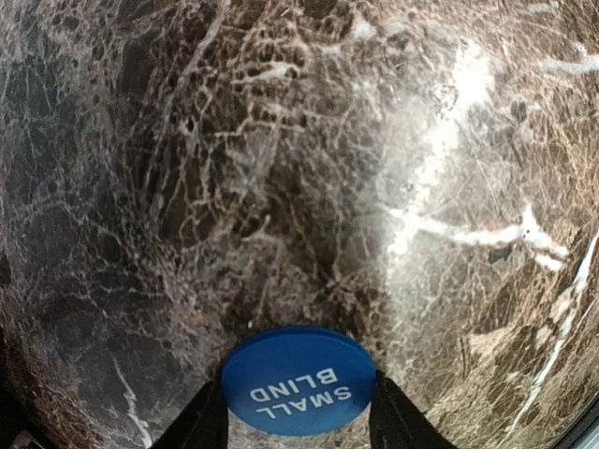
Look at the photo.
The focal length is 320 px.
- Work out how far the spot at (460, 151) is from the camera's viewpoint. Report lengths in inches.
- 2.7 inches
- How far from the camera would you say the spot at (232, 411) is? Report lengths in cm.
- 9.3 centimeters
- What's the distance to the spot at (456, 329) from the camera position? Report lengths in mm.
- 87 millimeters
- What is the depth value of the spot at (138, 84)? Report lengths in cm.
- 6.5 centimeters
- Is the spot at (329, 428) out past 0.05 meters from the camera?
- yes
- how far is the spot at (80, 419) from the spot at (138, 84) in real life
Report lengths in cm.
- 14.3 centimeters
